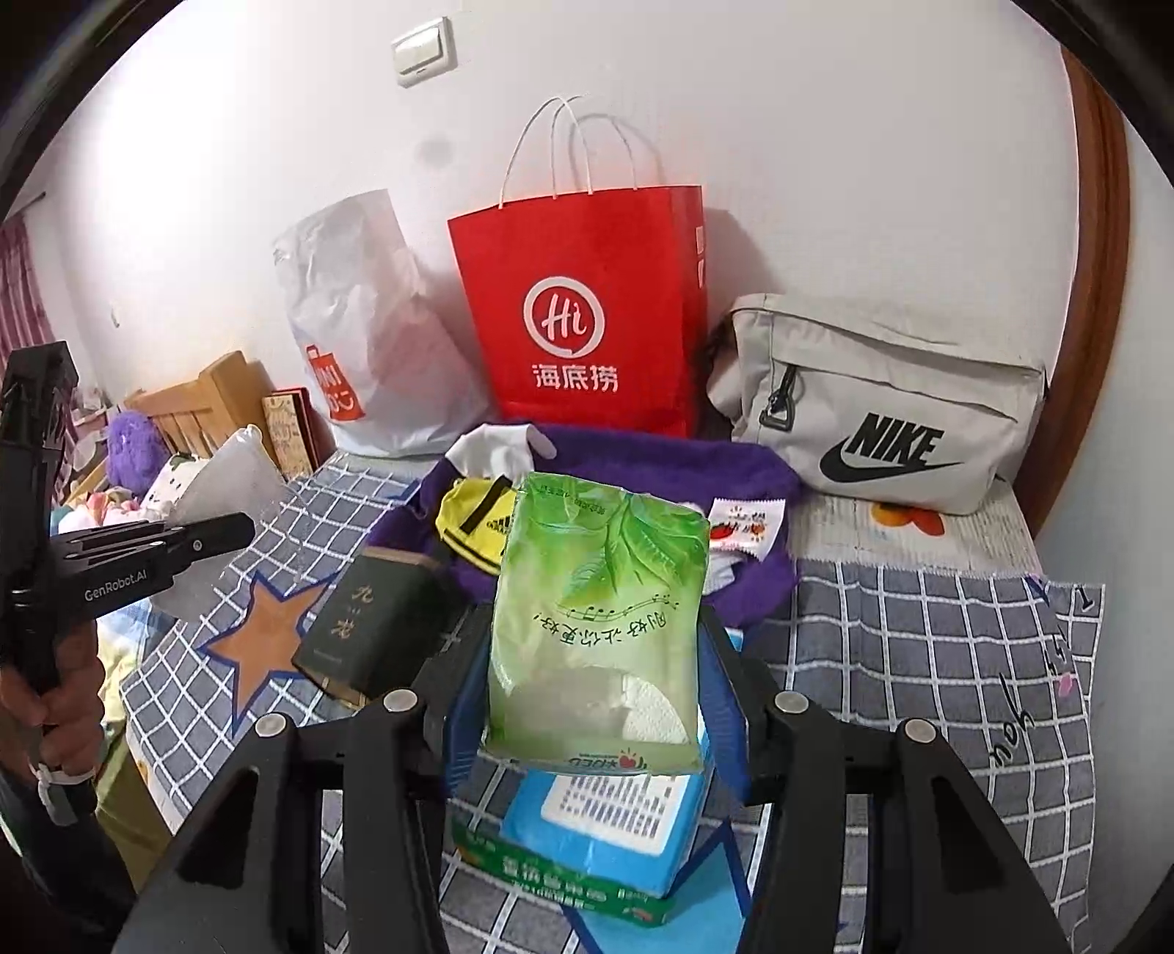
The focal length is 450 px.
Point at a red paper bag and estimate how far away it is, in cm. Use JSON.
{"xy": [585, 289], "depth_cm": 38.2}
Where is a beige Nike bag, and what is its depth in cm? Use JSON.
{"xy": [874, 409], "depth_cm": 33.6}
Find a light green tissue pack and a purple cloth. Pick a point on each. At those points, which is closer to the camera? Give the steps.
Light green tissue pack: at (593, 657), depth: about 10.0 cm
Purple cloth: at (670, 468), depth: about 44.7 cm
Compare the depths: 10.0 < 44.7
Answer: light green tissue pack
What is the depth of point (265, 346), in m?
0.74
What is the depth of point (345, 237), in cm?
34.2
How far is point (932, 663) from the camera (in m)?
0.26
